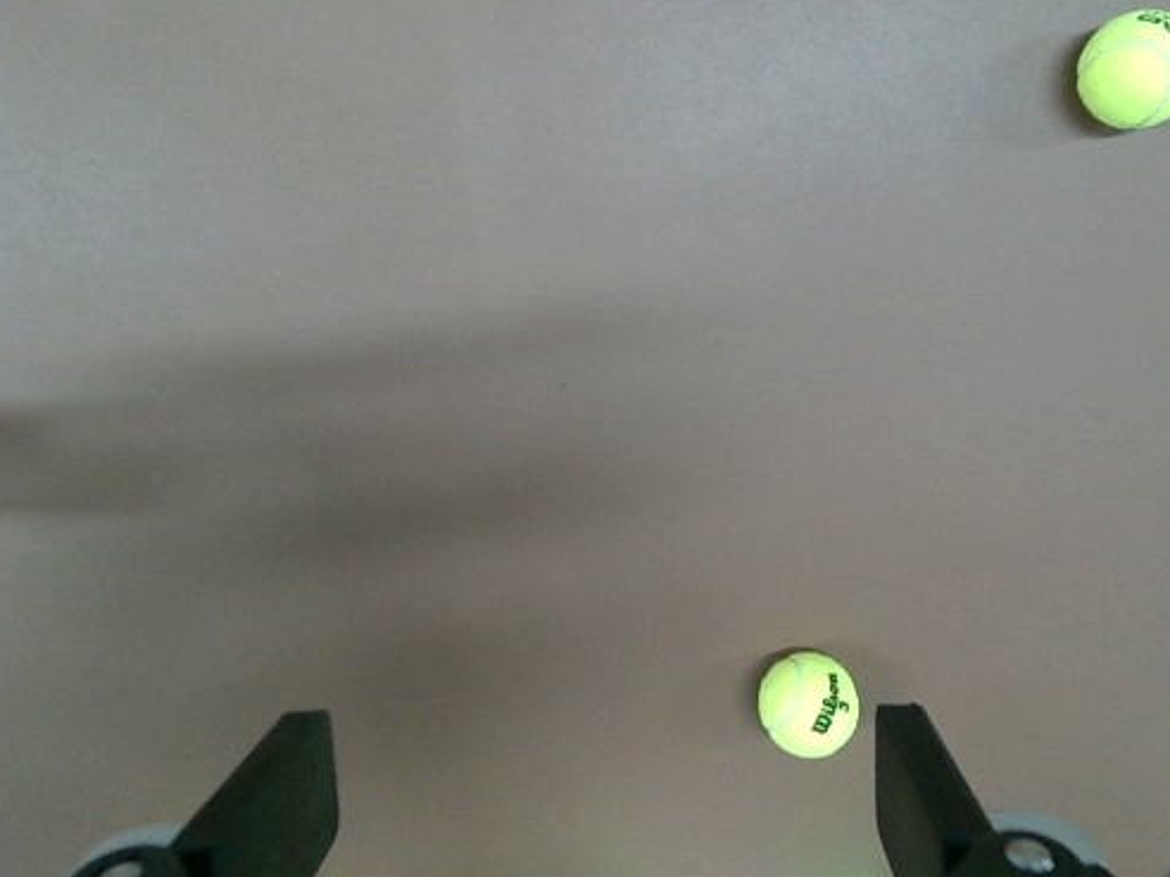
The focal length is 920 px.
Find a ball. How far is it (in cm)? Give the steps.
Pixel: (1145, 60)
Edges: (1141, 10), (1141, 127)
Size in the image = 127 - 10 = 117 px
Physical size: about 6.5 cm
Distance = focal length * physical size / size in the image = 920 * 6.5 / 117 = 51.1 cm
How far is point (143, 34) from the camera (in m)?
0.564
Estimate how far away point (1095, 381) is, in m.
0.615
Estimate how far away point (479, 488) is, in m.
0.631
